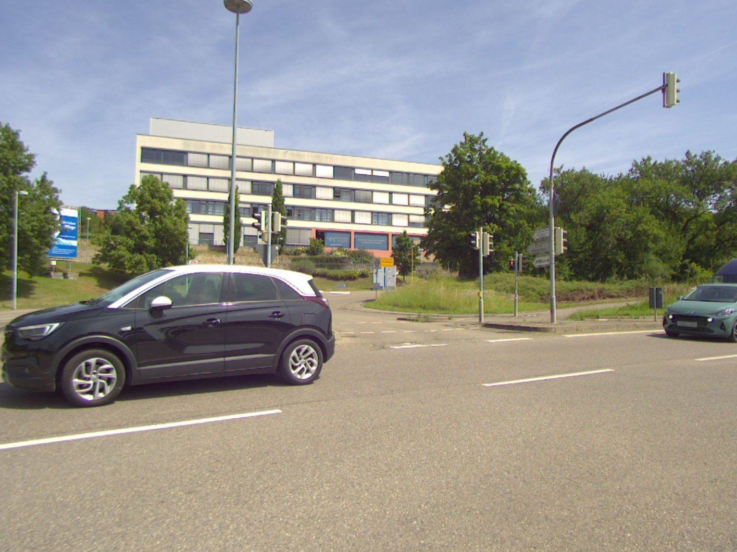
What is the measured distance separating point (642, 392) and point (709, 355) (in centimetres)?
472

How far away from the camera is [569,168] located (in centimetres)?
4606

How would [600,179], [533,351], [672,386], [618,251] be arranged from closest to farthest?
[672,386] < [533,351] < [618,251] < [600,179]

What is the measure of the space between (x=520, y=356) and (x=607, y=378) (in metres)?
2.15

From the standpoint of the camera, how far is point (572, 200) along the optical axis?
145ft

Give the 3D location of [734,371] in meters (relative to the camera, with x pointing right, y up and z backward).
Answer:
(5.87, -1.47, -8.69)

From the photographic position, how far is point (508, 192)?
43.1 metres

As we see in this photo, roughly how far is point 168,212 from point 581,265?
119ft

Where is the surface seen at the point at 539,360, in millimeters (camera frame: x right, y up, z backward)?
(3010, -1429, -9301)

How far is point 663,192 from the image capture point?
44.6 m

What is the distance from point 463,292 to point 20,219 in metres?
27.2

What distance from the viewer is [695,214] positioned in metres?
43.2

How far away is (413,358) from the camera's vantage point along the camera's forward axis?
9.06 meters

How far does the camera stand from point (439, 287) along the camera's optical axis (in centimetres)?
3379

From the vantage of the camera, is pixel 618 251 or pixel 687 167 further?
pixel 687 167

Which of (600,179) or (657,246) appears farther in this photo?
(600,179)

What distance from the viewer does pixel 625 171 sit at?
5053 cm

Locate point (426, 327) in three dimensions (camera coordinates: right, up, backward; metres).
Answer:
(1.74, -1.50, -15.75)

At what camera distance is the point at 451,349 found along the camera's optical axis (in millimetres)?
10286

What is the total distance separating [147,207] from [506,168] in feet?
104

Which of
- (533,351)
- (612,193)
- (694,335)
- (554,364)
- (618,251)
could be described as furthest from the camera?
(612,193)

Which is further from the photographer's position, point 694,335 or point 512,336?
point 694,335

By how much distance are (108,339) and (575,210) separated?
135 feet
